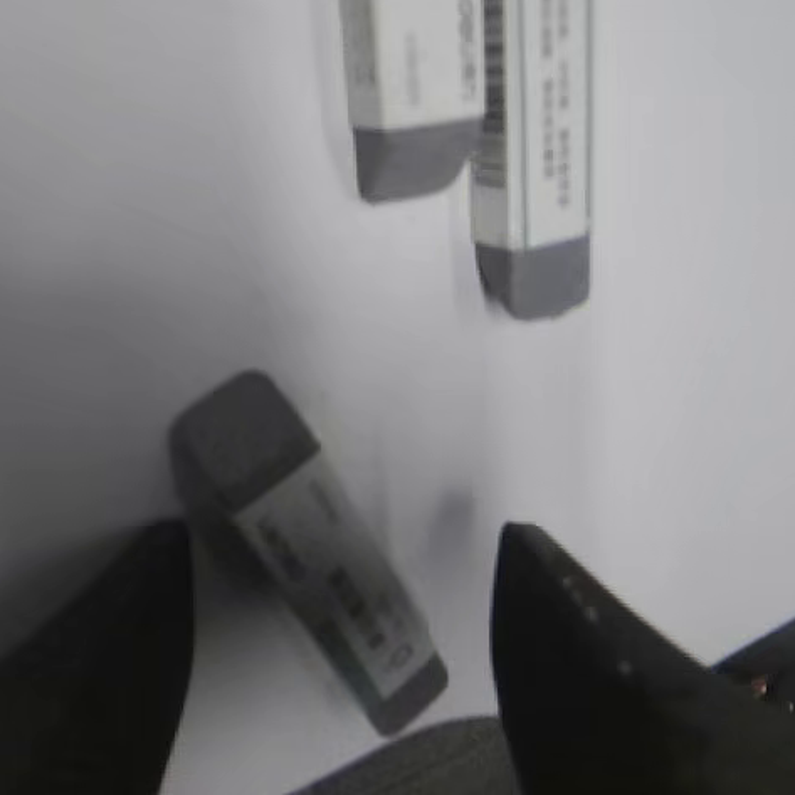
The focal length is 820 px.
Straight-line range from the fingertips to the eraser at (256, 476): 2.3cm.
